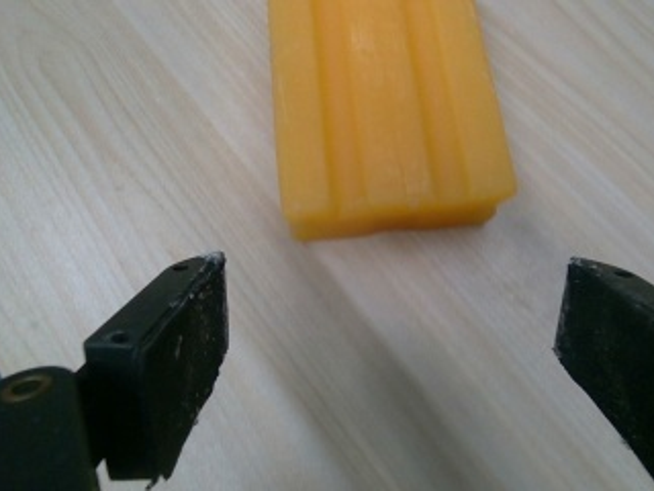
(1) Let me know whether the orange block located at x=389, y=113 is farther from the camera than 8.2 inches. Answer yes or no.
Solution: No
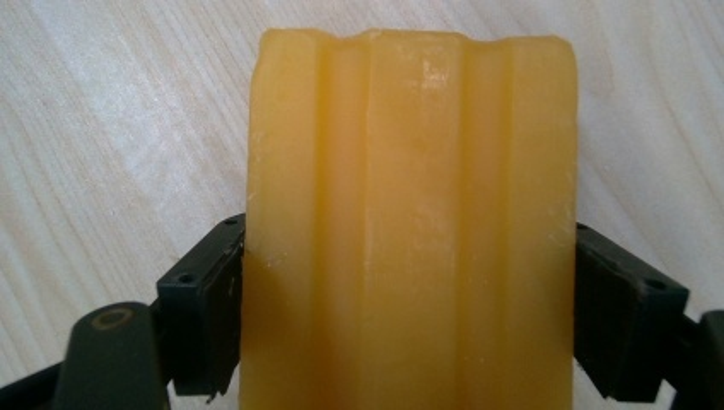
(2) Let me know whether point x=96, y=118 is farther from the camera than 10 inches. Answer yes or no.
Solution: No
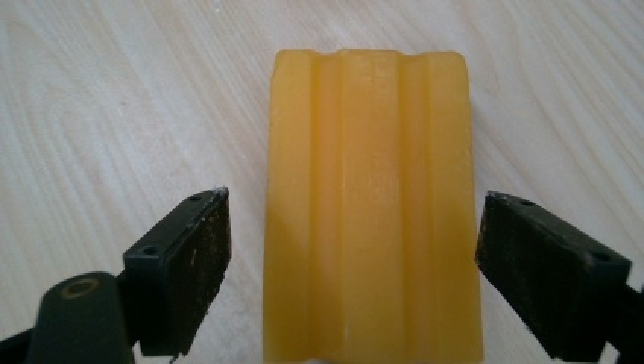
(3) Let me know whether the soap-like block located at x=372, y=205 is farther from the camera than 2 inches. Answer yes or no.
Solution: Yes
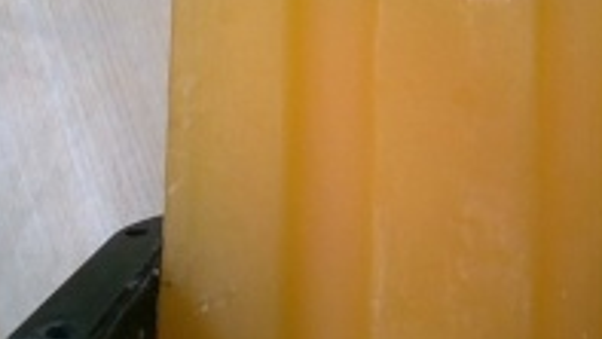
(4) Let me know whether point x=291, y=157 is farther from the camera than 6.7 inches. Answer yes or no.
Solution: No
